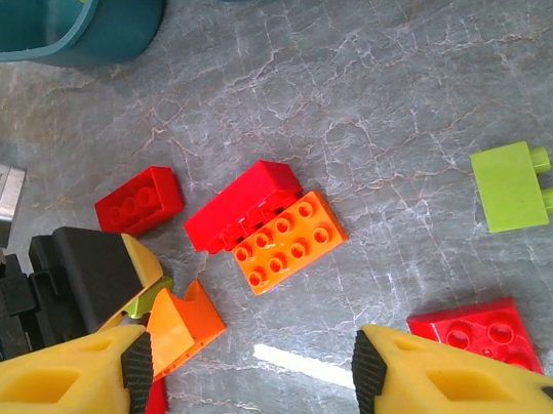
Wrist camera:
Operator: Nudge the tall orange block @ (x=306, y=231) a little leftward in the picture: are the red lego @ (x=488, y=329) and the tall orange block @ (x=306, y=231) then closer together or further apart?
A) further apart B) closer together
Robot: A)
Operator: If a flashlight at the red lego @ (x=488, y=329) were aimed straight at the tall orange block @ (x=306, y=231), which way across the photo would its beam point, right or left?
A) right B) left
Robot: B)
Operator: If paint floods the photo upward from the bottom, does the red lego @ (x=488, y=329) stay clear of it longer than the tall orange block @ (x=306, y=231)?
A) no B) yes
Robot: A)
